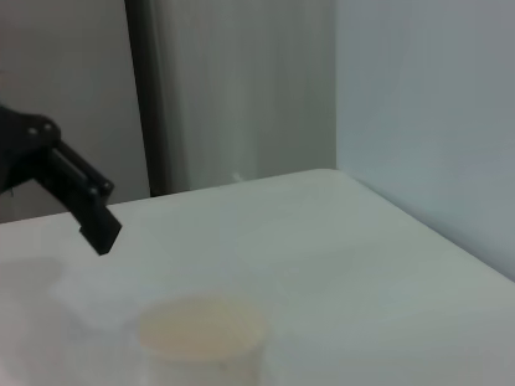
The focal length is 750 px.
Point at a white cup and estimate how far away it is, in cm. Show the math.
Pixel: (204, 343)
Edges: (149, 383), (262, 383)
Apparent size = 262 - 149 = 113 px
Actual size ≈ 6.2 cm
Depth = focal length × actual size / apparent size = 750 × 6.2 / 113 = 41.2 cm
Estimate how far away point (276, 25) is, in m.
1.266
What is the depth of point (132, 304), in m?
0.601
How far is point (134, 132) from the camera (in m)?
2.135
